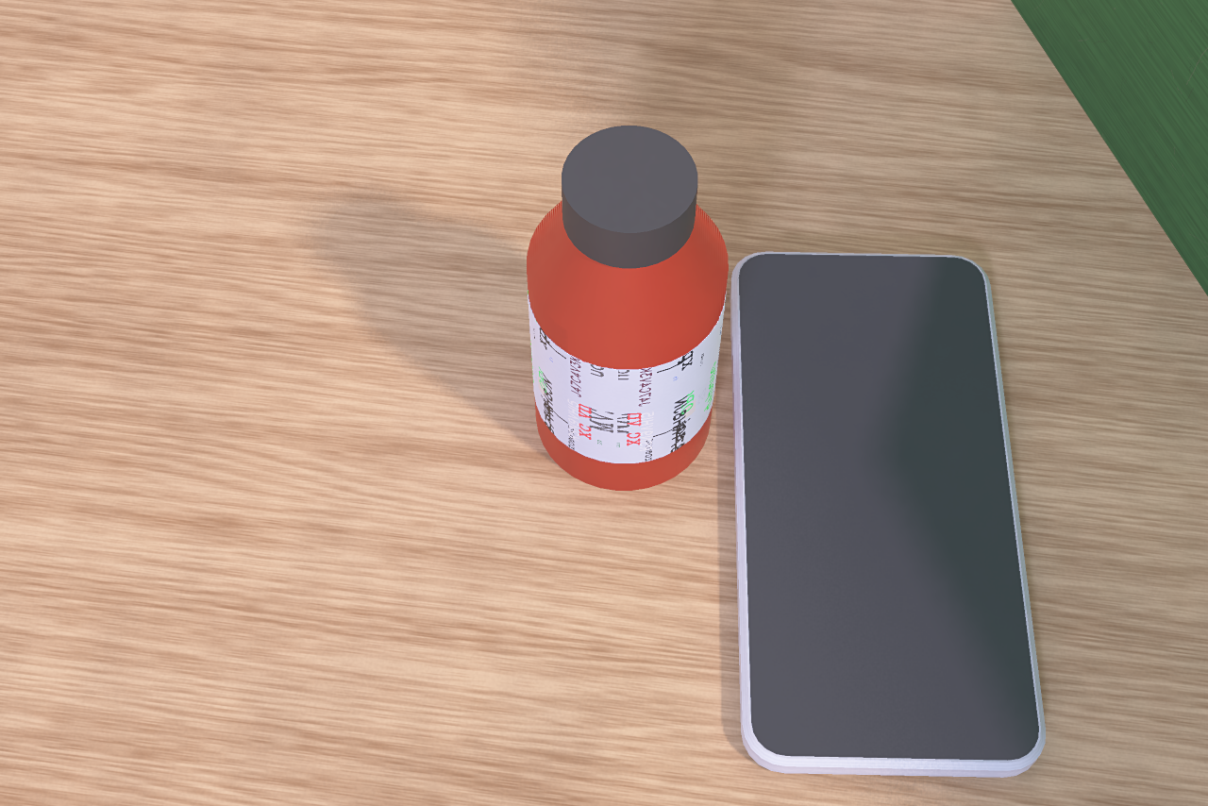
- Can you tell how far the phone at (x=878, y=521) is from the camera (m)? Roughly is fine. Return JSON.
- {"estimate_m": 0.42}
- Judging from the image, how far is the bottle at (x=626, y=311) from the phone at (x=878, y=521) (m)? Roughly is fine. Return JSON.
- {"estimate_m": 0.10}
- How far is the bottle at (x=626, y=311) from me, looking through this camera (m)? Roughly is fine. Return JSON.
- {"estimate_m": 0.37}
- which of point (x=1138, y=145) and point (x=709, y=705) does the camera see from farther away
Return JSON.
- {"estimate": "point (x=1138, y=145)"}
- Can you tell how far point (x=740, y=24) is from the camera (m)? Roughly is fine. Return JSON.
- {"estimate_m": 0.52}
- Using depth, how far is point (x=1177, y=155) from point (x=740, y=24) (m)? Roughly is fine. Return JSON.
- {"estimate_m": 0.14}
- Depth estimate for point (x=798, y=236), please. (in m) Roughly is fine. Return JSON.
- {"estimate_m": 0.48}
